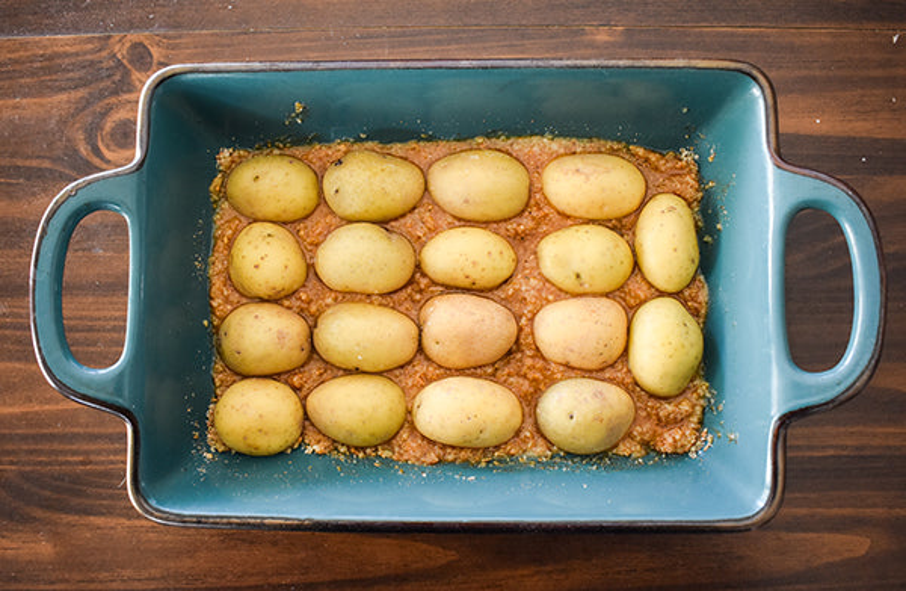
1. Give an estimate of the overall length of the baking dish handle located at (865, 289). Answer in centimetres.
9.4 centimetres
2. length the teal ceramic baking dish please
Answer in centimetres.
38.9 centimetres
